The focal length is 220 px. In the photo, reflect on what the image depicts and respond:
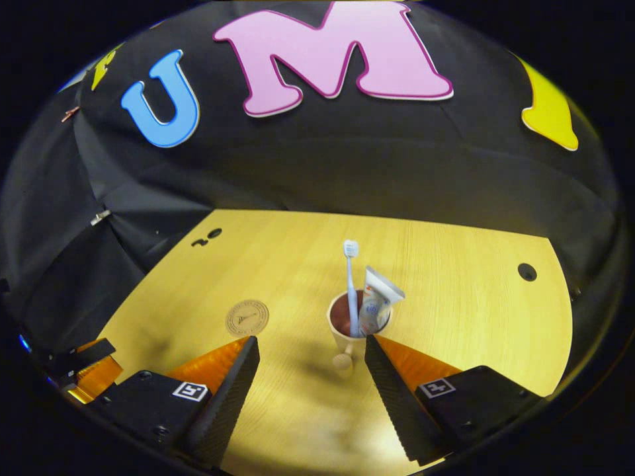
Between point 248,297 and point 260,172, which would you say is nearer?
point 248,297

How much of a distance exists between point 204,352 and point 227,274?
21.3 cm

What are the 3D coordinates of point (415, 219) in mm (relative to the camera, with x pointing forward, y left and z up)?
(467, -233, 52)

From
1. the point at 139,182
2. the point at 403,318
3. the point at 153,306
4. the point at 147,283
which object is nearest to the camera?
the point at 403,318

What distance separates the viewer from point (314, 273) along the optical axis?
0.410 m

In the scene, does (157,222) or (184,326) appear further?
(157,222)

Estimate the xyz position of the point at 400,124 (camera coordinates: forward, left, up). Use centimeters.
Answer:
(29.4, -14.2, 21.8)

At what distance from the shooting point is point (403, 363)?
0.091 metres

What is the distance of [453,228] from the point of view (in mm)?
423

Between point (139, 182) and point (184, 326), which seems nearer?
point (184, 326)

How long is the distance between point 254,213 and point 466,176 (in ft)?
1.966

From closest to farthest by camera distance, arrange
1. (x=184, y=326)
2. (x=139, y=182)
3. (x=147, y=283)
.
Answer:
1. (x=184, y=326)
2. (x=147, y=283)
3. (x=139, y=182)

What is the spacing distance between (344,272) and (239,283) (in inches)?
8.71

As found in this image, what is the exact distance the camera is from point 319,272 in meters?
0.409

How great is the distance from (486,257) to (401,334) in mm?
258

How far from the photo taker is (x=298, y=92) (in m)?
0.284

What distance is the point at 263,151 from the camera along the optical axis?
1.381 ft

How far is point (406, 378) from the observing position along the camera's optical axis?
7.5 centimetres

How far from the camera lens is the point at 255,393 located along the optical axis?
0.223m

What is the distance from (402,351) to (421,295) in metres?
0.243

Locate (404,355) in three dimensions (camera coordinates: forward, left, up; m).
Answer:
(0.100, -0.052, -0.078)

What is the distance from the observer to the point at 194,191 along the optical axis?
62.5 cm

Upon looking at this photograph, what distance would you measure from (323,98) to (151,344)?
66.6 cm
